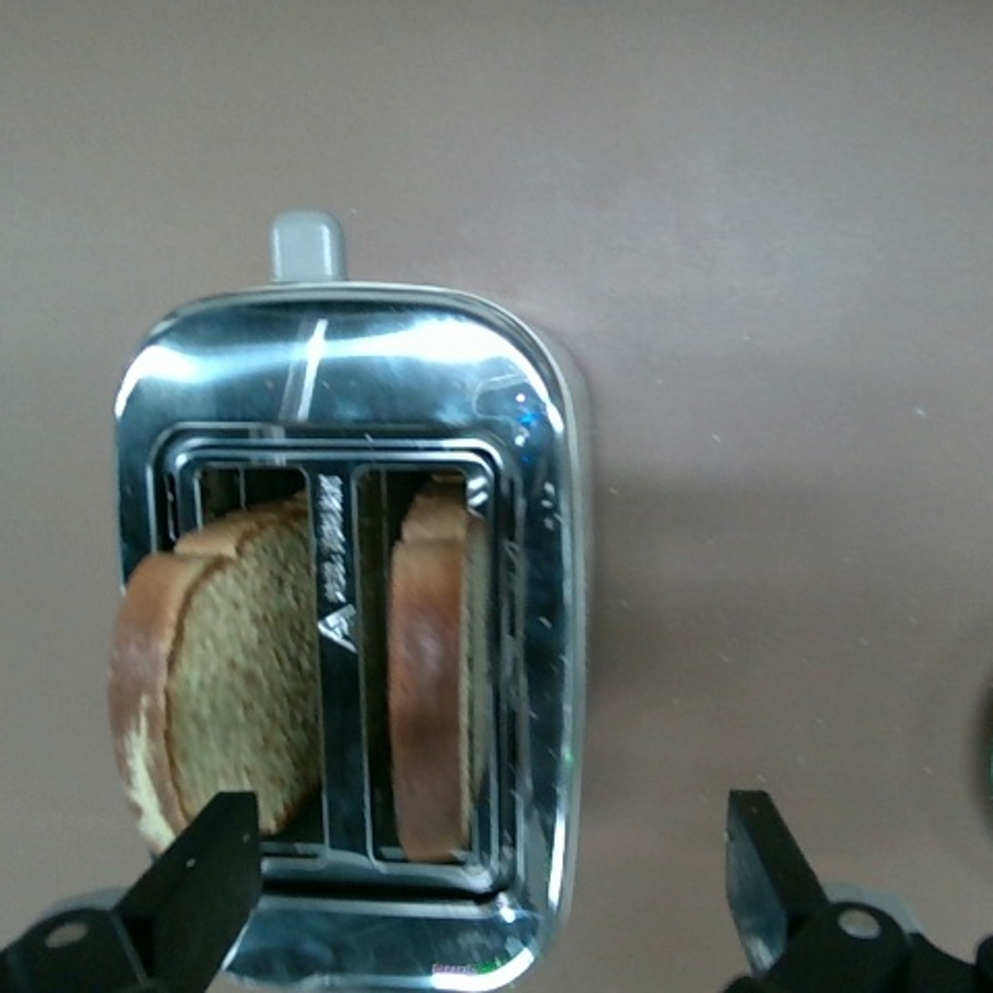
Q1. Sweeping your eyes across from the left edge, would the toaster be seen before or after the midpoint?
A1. before

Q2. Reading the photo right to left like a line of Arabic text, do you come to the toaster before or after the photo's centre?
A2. after

